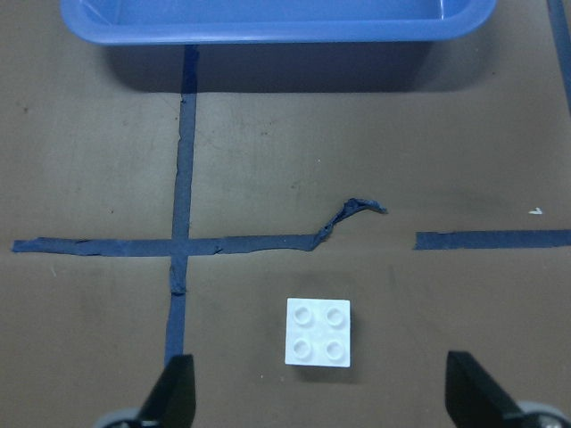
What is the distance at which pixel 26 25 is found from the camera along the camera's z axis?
0.290 meters

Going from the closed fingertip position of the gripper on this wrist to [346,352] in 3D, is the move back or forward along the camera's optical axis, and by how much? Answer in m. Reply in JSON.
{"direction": "forward", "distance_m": 0.042}

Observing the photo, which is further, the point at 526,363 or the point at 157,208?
the point at 157,208

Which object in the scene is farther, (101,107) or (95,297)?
(101,107)

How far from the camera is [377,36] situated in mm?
230

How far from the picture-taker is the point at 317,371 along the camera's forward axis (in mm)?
217

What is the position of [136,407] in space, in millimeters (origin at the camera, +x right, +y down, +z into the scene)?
(-82, 104, 218)

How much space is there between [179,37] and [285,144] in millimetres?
86

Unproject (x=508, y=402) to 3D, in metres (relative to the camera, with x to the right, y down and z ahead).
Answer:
(0.059, 0.052, 0.111)

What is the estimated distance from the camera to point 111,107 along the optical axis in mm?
267

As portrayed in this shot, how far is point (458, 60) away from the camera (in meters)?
0.260

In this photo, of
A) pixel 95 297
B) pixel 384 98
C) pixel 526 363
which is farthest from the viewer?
pixel 384 98

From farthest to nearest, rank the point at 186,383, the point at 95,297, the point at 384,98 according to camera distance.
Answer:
the point at 384,98 → the point at 95,297 → the point at 186,383

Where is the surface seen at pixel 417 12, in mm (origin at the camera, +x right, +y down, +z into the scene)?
(84, -131, 271)

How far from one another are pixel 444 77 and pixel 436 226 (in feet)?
0.316

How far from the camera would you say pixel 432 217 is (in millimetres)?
235

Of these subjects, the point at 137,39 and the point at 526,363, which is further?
the point at 137,39

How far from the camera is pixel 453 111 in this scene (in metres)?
0.251

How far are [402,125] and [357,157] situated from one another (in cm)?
3.5

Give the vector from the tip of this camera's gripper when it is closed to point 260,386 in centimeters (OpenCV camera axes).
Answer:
(-2.7, 3.2, 5.8)

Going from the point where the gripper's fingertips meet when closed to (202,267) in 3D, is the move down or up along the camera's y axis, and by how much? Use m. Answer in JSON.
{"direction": "up", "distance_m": 0.028}

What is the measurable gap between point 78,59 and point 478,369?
295 millimetres

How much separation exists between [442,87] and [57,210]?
9.76 inches

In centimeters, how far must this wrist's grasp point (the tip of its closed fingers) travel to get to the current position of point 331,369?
6.3

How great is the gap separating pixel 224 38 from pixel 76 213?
0.136 metres

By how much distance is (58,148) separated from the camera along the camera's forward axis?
262mm

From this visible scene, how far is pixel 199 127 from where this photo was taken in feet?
0.851
